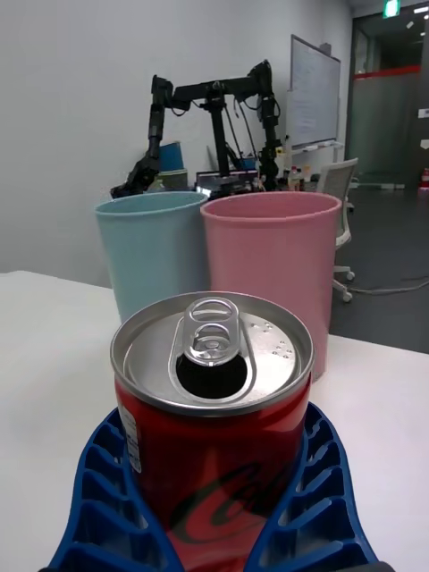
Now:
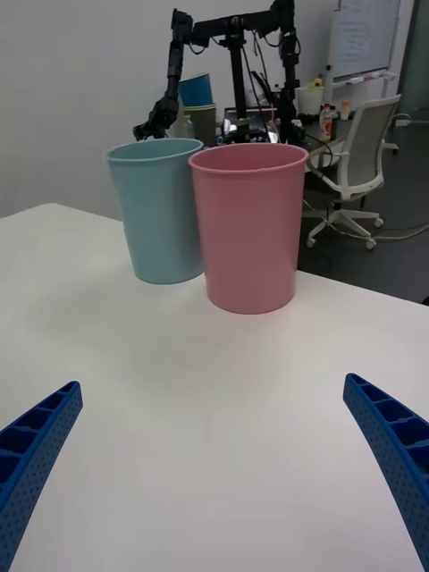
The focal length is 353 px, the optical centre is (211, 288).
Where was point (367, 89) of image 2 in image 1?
[320, 156]
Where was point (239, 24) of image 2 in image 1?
[221, 88]
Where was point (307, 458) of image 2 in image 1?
out of view
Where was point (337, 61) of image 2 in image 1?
[293, 132]
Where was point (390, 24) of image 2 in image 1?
[333, 104]
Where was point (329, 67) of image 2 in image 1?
[287, 137]
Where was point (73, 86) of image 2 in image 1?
[44, 153]
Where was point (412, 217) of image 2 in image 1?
[380, 269]
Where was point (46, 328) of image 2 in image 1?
[16, 429]
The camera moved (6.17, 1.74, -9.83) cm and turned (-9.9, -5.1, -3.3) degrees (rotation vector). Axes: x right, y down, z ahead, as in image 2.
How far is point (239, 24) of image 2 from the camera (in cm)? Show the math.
Match in image 1: (221, 88)
Lens distortion: too large to triangulate
Depth by eye: about 90.5 cm
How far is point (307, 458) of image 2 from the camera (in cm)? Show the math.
Match in image 1: out of view, so can't triangulate
Depth by eye: about 34.4 cm
